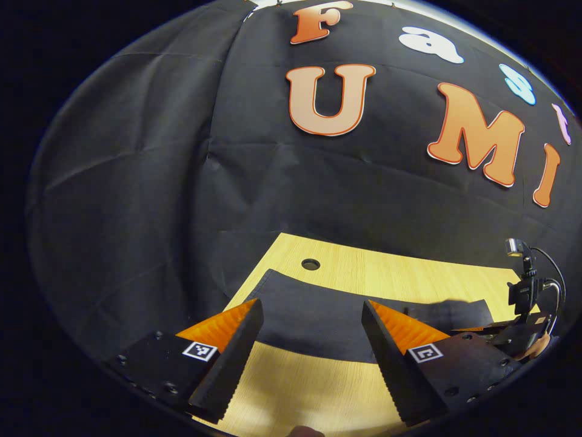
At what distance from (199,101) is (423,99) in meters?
0.70

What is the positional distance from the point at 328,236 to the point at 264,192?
0.942 feet

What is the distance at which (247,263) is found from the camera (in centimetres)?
80.6

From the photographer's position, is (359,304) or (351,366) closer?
(351,366)

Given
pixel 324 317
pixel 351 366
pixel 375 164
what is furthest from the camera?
pixel 375 164

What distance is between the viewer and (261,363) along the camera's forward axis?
0.25 m

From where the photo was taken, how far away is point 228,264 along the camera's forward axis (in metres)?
0.81

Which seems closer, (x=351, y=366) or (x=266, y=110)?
(x=351, y=366)

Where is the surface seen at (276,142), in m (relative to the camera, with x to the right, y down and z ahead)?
(-0.051, -0.273, 0.574)

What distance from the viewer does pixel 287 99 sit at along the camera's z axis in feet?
1.63

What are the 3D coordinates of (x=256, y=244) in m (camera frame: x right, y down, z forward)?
(-0.139, 0.119, 0.767)

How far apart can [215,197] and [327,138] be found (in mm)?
444

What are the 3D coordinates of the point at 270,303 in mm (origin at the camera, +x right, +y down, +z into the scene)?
(-51, 211, 388)

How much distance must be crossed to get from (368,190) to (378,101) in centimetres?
31.6

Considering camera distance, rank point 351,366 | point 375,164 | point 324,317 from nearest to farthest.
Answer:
point 351,366 < point 324,317 < point 375,164

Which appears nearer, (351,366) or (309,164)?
(351,366)

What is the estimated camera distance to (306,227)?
687 mm

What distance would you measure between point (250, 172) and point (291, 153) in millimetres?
156

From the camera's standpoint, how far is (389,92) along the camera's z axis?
388 millimetres

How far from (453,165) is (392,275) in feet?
1.44

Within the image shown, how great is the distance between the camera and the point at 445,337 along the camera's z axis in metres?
0.06

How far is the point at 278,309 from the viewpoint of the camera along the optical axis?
0.37 m

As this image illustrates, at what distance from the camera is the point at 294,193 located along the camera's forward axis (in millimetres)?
638
